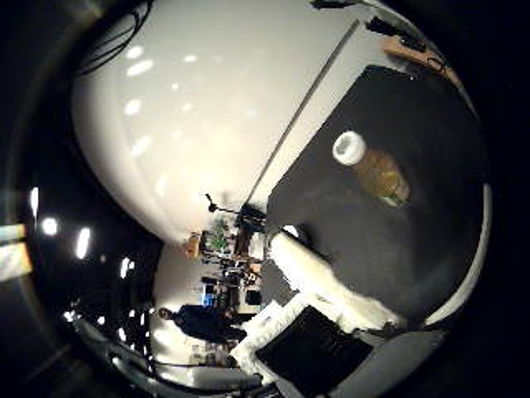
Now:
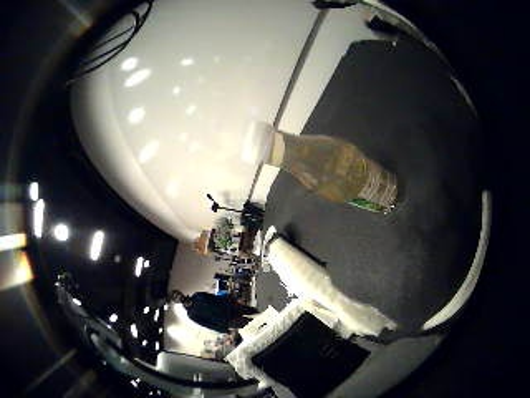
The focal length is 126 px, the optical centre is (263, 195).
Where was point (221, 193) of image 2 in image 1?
[219, 193]
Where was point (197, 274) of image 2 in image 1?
[184, 277]
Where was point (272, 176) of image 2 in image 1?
[276, 178]
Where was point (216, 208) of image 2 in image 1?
[213, 208]
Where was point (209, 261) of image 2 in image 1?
[197, 264]
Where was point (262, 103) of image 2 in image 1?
[279, 109]
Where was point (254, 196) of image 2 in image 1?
[254, 198]
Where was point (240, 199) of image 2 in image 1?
[239, 201]
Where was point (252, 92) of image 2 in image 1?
[272, 96]
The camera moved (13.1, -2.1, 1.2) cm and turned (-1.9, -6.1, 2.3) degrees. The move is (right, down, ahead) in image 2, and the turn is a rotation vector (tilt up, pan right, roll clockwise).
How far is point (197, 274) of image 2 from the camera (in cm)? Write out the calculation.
In image 1: (184, 277)
Lens distortion: too large to triangulate
Depth ≈ 504.4 cm
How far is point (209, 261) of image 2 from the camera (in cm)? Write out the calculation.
In image 1: (197, 264)
Lens distortion: too large to triangulate
Depth ≈ 548.8 cm
